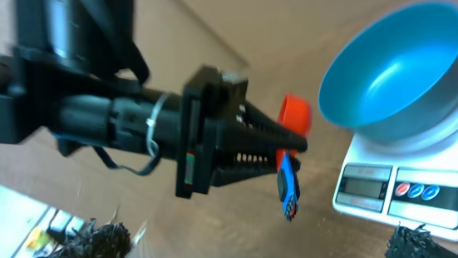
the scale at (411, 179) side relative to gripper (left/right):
Right.
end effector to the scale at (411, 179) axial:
6.7 in.
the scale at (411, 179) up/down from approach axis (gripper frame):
Down: 3.3 in.
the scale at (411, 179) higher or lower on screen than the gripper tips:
Higher.
